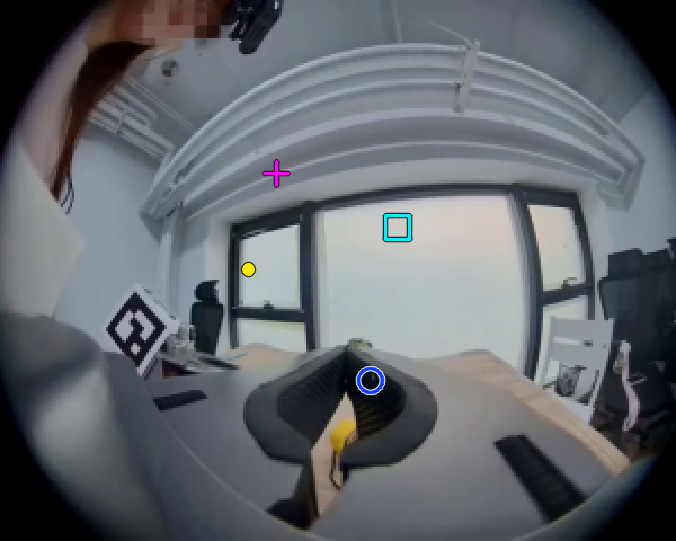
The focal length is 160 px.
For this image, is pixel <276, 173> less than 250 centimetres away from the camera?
Yes.
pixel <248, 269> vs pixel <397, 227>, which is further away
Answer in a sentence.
When pixel <248, 269> and pixel <397, 227> are compared by camera distance, the farther is pixel <248, 269>.
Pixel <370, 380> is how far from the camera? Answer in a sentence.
Measured from the camera, pixel <370, 380> is 7.7 centimetres away.
